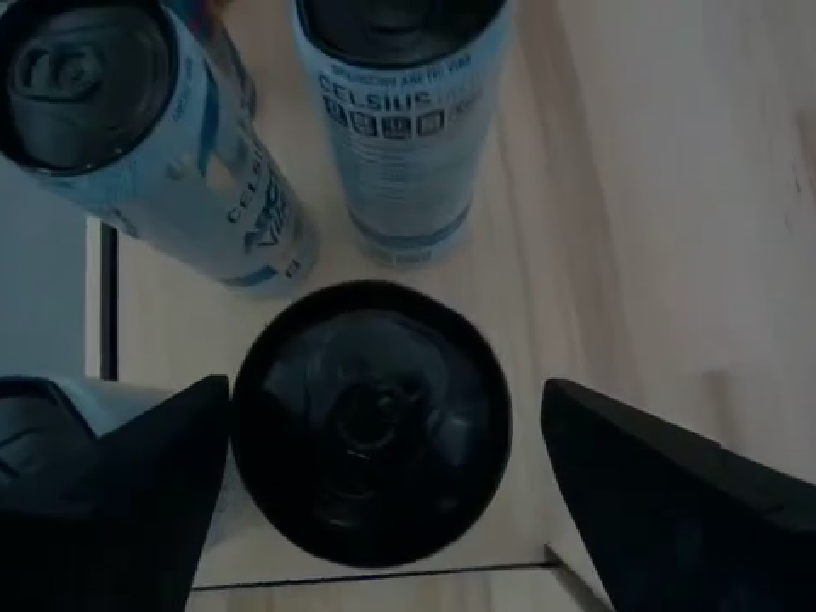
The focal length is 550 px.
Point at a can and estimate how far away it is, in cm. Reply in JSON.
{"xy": [113, 113], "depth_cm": 13.3}
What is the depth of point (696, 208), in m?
0.30
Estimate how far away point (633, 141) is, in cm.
31.6
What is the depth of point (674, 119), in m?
0.32
